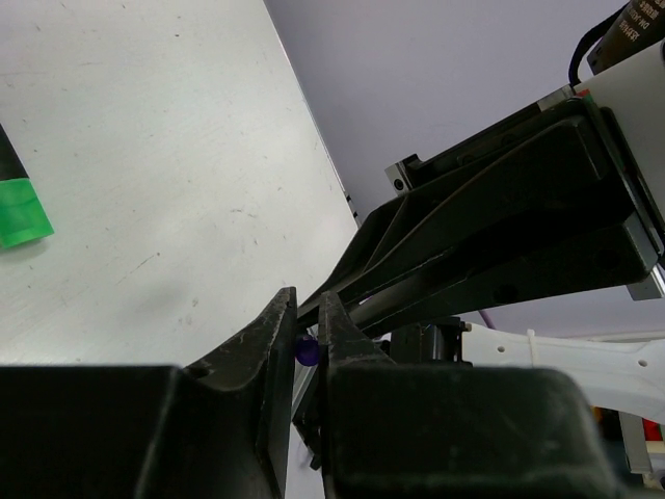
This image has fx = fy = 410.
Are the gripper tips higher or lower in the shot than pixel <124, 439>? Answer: higher
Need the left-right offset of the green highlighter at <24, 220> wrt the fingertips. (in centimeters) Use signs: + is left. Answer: +15.2
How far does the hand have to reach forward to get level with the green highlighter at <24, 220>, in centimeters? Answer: 6.4
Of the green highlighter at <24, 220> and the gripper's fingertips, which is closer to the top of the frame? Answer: the green highlighter at <24, 220>
